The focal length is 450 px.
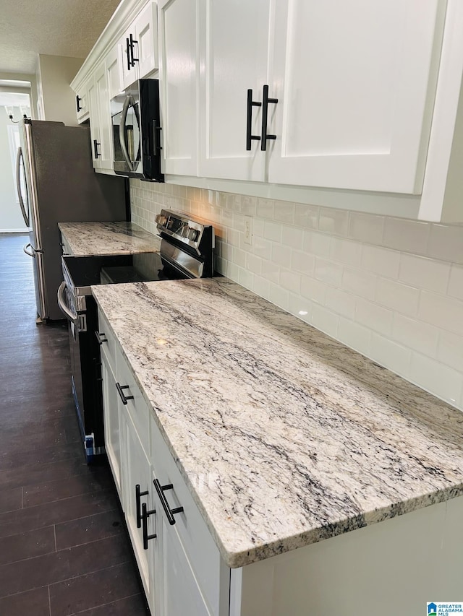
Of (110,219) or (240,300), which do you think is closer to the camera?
(240,300)

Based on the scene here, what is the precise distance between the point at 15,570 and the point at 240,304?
129 centimetres

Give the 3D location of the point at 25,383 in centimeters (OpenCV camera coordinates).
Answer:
(-139, 51, 308)

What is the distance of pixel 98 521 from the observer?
1.92m

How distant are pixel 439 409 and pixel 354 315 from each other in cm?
40

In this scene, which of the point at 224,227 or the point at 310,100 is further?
the point at 224,227

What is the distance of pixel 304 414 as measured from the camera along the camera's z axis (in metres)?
1.01

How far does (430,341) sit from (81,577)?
148cm

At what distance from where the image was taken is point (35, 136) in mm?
3900

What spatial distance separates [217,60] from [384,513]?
1.32m

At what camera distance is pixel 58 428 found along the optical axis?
2.57m

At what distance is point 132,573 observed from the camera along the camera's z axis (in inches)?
66.0

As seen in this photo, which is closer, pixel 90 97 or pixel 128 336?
pixel 128 336

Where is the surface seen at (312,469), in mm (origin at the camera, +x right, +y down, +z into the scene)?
(145, 290, 818)

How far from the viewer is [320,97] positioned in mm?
921

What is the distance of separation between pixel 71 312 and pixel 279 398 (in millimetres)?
1550

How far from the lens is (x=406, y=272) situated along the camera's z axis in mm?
1146

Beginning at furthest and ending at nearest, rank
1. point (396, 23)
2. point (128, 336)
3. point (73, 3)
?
point (73, 3)
point (128, 336)
point (396, 23)

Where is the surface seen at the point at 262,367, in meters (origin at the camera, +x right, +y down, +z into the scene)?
(0.08, 0.16, 1.25)

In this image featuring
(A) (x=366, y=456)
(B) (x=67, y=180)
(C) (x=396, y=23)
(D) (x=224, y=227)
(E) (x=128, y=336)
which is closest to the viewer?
(C) (x=396, y=23)

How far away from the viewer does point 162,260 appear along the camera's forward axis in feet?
8.80

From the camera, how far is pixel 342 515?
0.71m

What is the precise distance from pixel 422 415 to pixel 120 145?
2158mm
